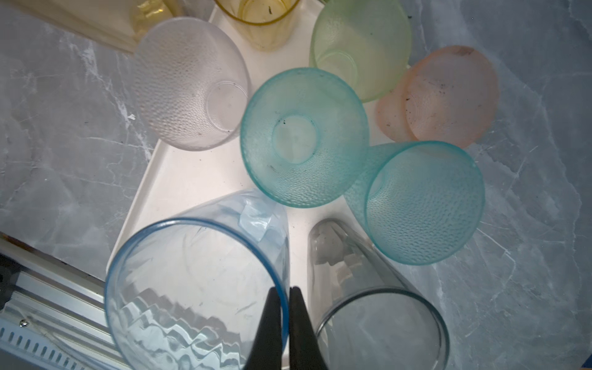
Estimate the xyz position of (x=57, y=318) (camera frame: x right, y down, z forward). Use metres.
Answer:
(-0.307, 0.174, 0.276)

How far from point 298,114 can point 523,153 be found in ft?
1.007

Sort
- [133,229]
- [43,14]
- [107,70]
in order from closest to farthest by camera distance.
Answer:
[43,14]
[107,70]
[133,229]

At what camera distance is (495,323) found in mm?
292

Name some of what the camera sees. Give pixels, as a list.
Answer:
- tall blue glass [192, 288]
- frosted clear glass [192, 83]
- teal glass [304, 137]
- pink glass [449, 96]
- grey glass [378, 320]

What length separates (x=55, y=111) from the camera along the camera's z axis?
0.758ft

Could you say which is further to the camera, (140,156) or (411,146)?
(140,156)

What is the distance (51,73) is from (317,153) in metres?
0.305

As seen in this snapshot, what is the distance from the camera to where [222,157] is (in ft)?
0.791

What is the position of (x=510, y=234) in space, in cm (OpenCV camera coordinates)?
(28.8, 6.8, 27.0)

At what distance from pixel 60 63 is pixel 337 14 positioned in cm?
29.0

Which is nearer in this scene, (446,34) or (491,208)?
(446,34)

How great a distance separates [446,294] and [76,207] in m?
0.486

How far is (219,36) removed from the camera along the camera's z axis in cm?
13.0

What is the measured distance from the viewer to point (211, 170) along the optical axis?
24.3 centimetres

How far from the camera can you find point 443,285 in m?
0.280

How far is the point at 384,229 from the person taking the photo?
0.138 meters

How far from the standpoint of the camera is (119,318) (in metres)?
0.098
